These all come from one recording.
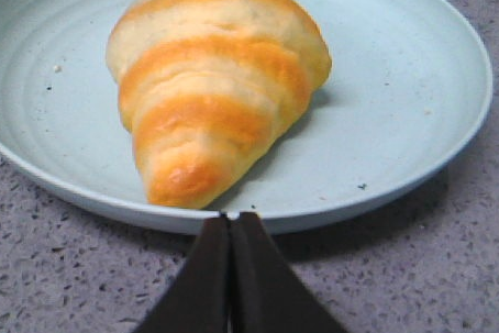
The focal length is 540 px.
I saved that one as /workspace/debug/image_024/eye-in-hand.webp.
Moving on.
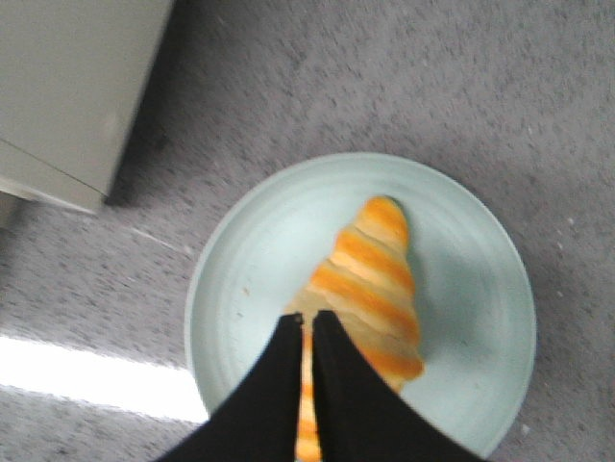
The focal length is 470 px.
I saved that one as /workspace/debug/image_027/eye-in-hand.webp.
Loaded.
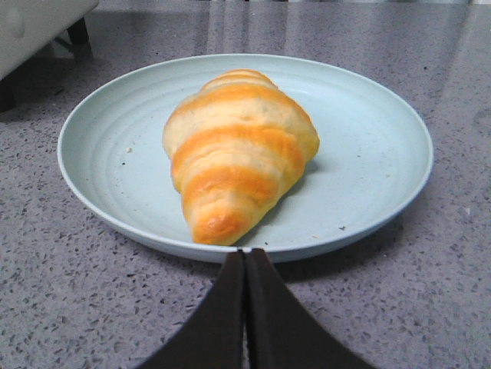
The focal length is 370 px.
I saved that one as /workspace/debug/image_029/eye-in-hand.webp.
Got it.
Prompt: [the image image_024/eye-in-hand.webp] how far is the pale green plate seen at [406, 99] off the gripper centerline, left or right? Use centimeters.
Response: right by 7.1cm

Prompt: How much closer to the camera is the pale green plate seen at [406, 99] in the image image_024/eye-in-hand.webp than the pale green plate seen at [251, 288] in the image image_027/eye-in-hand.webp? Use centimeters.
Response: 7.3cm

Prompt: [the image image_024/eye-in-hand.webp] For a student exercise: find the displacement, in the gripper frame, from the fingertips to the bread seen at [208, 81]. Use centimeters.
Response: left by 0.8cm; up by 1.9cm; forward by 6.6cm

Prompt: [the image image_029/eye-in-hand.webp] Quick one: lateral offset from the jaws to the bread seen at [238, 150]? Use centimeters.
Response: left by 0.4cm

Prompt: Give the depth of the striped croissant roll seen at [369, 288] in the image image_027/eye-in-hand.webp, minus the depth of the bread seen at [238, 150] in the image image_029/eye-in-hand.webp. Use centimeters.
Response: 8.5cm

